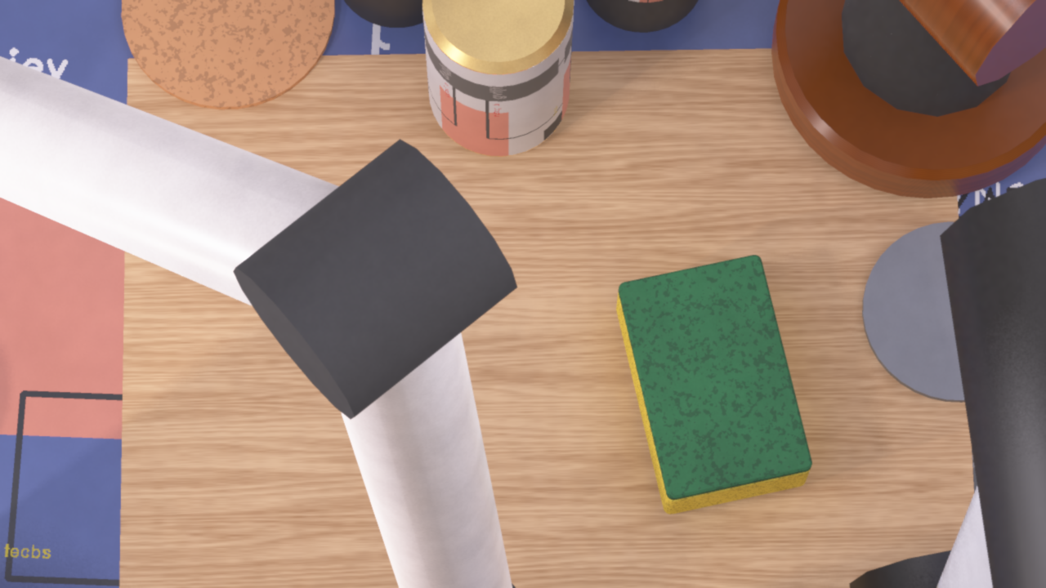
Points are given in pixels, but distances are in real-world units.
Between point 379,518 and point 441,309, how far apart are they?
0.216 metres

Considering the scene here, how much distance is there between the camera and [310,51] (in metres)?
1.560

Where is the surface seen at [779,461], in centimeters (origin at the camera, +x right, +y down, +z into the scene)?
(11.4, 7.4, 147.3)

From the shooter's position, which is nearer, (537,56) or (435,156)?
(537,56)

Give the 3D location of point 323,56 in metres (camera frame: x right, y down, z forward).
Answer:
(-0.094, -0.112, 1.564)

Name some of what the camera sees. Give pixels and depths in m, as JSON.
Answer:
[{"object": "sponge", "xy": [712, 384], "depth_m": 1.482}]

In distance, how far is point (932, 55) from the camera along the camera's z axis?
1.447 meters

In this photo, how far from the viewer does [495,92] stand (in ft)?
4.790

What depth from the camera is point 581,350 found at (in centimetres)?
152.5

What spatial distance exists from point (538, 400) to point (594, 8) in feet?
0.630

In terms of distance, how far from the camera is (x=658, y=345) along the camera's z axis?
4.880 ft

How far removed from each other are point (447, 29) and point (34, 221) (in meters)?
0.235

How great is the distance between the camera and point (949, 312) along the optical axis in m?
1.526

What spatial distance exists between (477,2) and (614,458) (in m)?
0.222

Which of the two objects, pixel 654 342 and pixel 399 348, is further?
pixel 654 342

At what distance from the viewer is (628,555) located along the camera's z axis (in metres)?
1.498

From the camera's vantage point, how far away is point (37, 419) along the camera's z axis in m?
1.515
